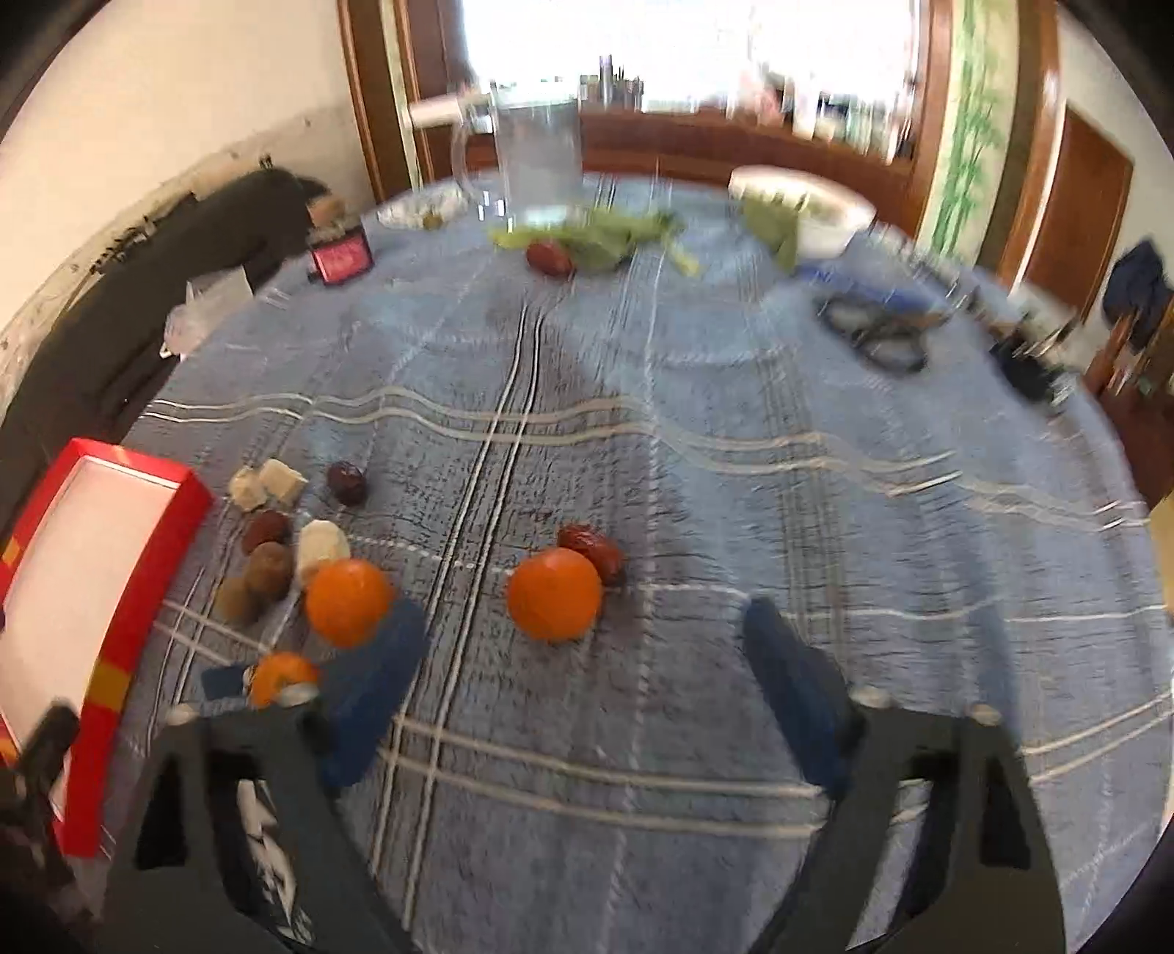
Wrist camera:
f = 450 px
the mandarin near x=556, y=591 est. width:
1.3 inches.
